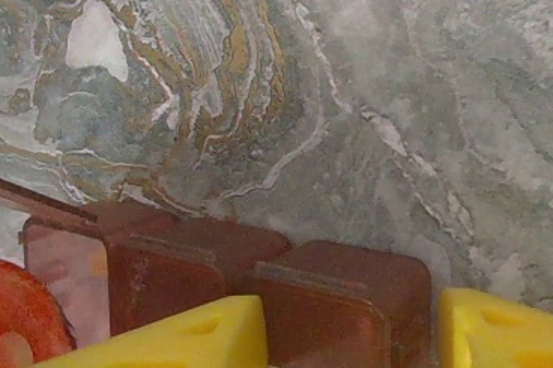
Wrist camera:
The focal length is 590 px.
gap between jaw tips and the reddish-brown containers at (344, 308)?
0.6 cm
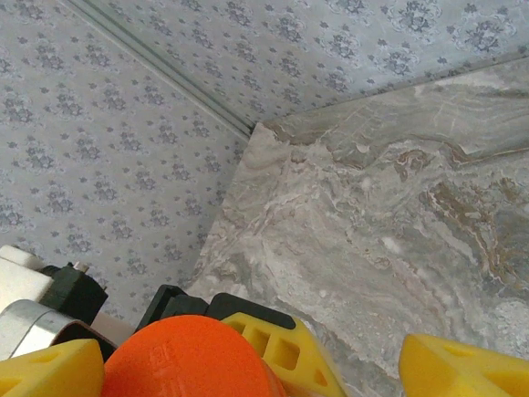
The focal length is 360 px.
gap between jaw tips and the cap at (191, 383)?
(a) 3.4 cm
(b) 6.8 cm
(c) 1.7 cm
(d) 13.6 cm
c
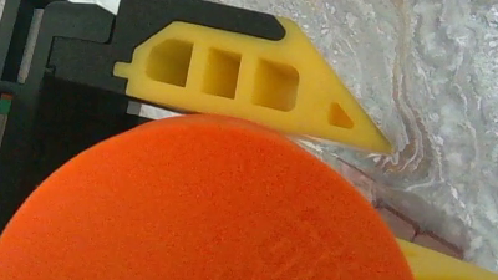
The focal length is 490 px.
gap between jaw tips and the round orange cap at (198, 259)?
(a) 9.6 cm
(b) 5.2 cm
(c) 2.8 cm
b
